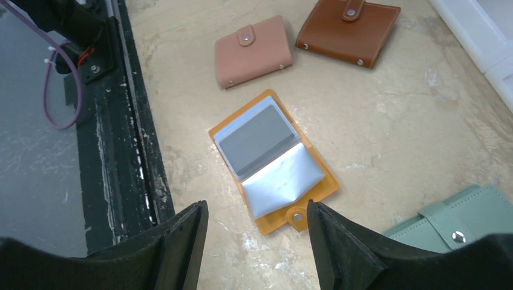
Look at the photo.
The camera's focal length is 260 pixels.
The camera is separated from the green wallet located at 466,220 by 227 millimeters.
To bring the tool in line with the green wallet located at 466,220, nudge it right.
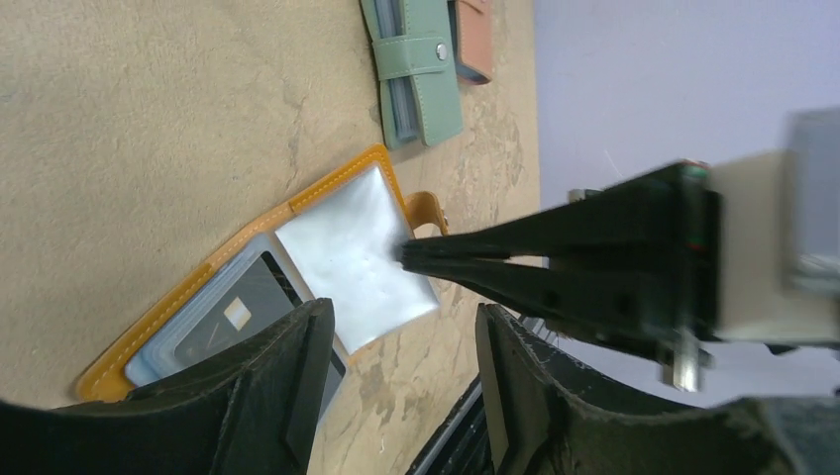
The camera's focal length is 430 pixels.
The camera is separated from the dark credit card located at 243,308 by 169 millimeters.
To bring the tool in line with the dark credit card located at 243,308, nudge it left.
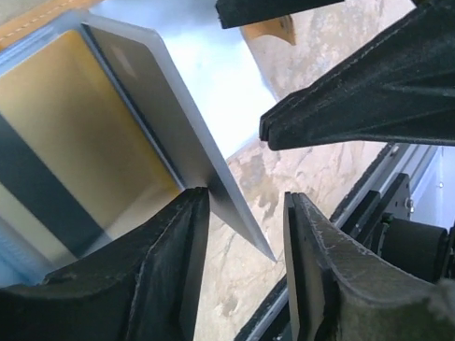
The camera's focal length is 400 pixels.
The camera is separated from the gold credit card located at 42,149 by 125 millimeters.
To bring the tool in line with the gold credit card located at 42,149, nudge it left.
